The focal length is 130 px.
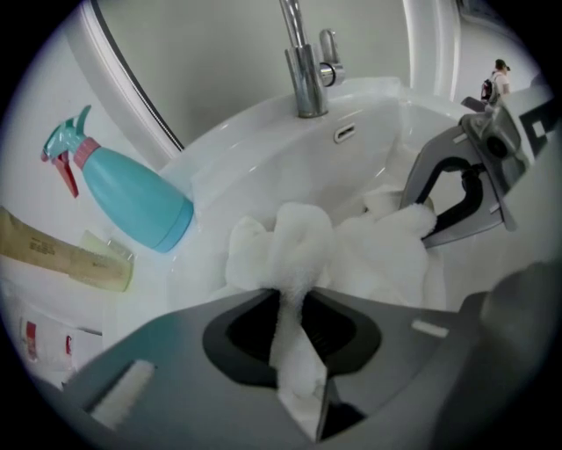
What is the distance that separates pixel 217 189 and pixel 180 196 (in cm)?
4.9

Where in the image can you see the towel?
(369,254)

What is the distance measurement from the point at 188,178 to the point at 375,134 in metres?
0.270

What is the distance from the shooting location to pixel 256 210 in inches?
4.87

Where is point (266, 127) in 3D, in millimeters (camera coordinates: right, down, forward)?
(-22, -120, 145)

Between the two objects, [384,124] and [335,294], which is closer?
[335,294]

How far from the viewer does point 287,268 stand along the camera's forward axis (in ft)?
0.322

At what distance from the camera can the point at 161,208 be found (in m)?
0.097

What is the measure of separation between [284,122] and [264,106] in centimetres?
4.0

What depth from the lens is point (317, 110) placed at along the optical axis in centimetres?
13.8

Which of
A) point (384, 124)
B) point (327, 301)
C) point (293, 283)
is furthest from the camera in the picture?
point (384, 124)

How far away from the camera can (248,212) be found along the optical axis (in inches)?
4.89

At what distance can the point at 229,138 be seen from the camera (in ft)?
0.452

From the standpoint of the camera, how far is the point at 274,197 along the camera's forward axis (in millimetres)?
127

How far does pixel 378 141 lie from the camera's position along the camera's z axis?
0.163 metres

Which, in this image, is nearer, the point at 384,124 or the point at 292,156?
the point at 292,156

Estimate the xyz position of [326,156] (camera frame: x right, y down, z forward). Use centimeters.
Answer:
(4.8, -7.4, 13.6)

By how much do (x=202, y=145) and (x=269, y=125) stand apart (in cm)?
8.8
